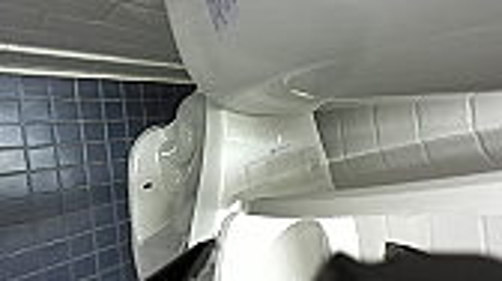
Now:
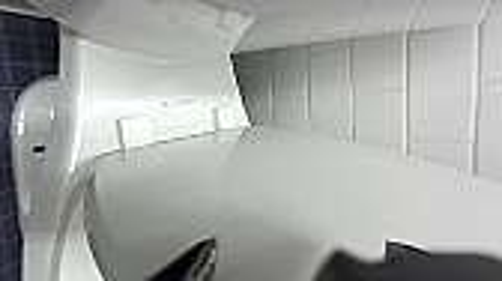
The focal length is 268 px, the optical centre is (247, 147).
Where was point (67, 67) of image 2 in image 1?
[214, 129]
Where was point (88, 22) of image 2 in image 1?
[233, 98]
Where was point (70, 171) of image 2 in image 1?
[220, 204]
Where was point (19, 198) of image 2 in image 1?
[133, 229]
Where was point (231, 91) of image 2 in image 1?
[313, 133]
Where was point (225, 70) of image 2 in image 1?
[308, 116]
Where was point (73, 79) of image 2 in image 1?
[219, 137]
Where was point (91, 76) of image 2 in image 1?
[229, 134]
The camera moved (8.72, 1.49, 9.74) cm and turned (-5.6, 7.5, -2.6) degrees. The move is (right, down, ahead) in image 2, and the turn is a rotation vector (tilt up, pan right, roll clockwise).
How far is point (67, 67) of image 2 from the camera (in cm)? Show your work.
Match in image 1: (214, 129)
Lens distortion: small
With the camera's turn undone = (214, 129) rotated by (5.6, -7.5, 2.6) degrees = (178, 99)
Parallax in x = 178 - 67 = 111 px
Pixels from centre = 178 - 247 = -69 px
Depth = (focal length · move right - pixels from centre · move ahead) / parallax = (268 · 8.72 - (-69) · 9.74) / 111 = (2336.96 - (-672.06)) / 111 = 3009.02 / 111 = 27.1 cm
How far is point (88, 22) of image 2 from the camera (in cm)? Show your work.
Match in image 1: (233, 98)
Lens distortion: small
With the camera's turn undone = (233, 98) rotated by (5.6, -7.5, 2.6) degrees = (200, 68)
Parallax in x = 200 - 88 = 112 px
Pixels from centre = 200 - 247 = -47 px
Depth = (focal length · move right - pixels from centre · move ahead) / parallax = (268 · 8.72 - (-47) · 9.74) / 112 = (2336.96 - (-457.78)) / 112 = 2794.74 / 112 = 25.0 cm
